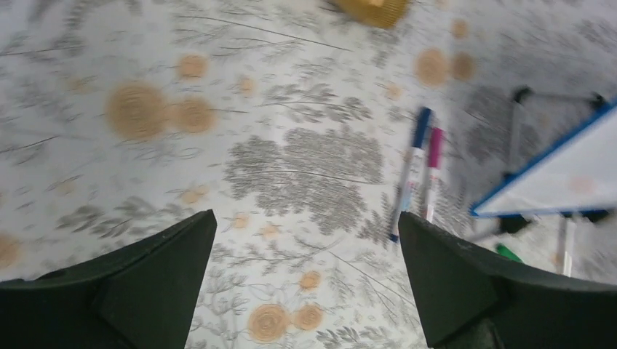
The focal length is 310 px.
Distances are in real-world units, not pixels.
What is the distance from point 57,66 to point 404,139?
11.78 inches

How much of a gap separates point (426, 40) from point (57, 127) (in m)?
0.334

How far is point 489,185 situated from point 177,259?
0.368 m

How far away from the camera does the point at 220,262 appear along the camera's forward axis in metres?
0.278

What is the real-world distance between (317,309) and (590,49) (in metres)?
0.464

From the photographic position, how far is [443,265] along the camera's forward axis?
0.322 ft

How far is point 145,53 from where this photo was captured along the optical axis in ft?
0.783

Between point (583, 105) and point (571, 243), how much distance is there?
187mm

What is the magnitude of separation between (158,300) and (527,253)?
45.9cm

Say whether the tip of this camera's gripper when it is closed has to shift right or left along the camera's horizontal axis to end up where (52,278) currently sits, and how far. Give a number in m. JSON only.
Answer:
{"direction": "left", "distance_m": 0.057}

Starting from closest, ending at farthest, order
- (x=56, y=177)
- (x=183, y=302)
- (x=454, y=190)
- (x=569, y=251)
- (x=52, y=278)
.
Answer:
(x=52, y=278), (x=183, y=302), (x=56, y=177), (x=454, y=190), (x=569, y=251)

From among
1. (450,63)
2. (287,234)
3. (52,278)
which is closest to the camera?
(52,278)

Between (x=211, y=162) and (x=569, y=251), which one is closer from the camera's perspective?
(x=211, y=162)

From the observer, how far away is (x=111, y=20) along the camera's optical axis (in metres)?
0.229

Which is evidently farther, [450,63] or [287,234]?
[450,63]

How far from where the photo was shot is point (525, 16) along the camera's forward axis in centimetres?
35.3

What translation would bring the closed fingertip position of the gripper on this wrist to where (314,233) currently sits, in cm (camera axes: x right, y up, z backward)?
(0.7, -3.6, -15.5)

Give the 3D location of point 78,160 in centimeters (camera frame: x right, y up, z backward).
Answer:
(-17.5, 1.3, -23.4)

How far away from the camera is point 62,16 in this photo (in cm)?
22.0

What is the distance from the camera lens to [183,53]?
24.7 centimetres

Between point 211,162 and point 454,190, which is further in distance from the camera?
point 454,190

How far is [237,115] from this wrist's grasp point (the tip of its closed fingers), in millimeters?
150

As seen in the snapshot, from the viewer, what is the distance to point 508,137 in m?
0.369

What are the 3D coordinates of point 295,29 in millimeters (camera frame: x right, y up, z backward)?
(-12, 130, -273)

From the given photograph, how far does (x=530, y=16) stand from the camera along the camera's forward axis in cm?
35.5

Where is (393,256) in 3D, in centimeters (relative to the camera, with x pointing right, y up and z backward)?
(9.1, -8.5, -33.8)

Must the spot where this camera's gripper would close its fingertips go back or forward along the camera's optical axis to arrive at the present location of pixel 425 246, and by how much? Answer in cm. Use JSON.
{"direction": "back", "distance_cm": 3.5}
